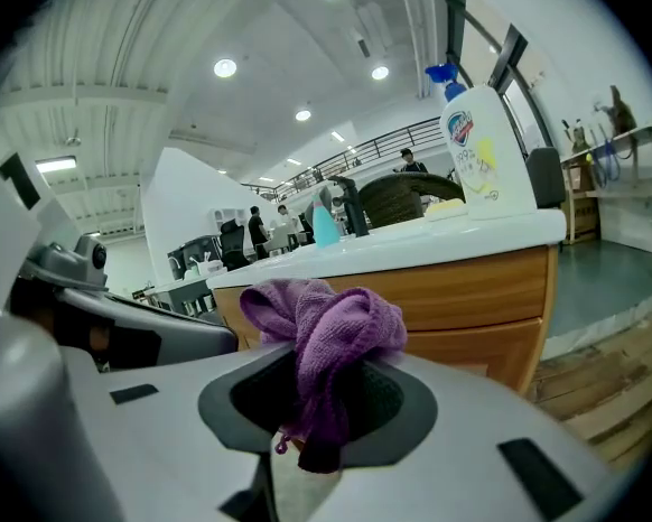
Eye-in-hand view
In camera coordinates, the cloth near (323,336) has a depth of 82 millimeters.
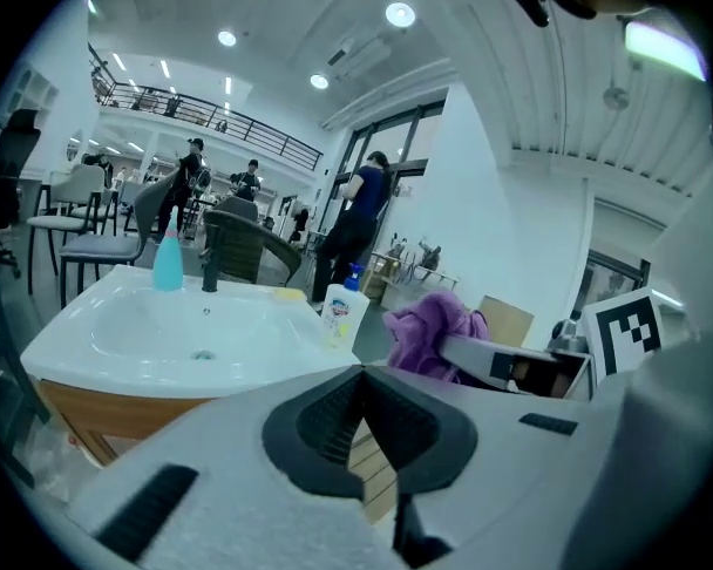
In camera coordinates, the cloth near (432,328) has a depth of 160 millimeters.
